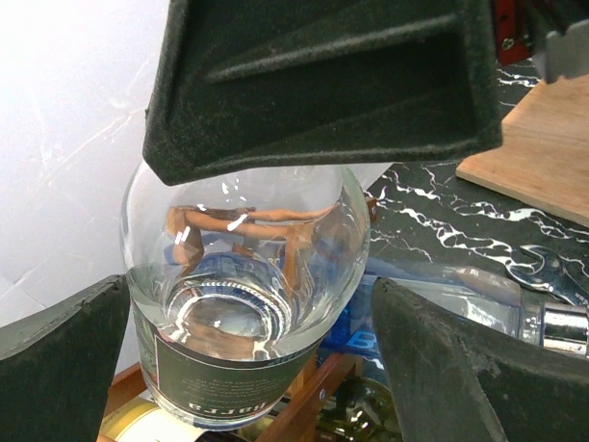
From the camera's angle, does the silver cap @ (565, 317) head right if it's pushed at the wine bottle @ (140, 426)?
no
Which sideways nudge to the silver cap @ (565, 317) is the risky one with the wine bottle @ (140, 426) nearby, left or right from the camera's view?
left
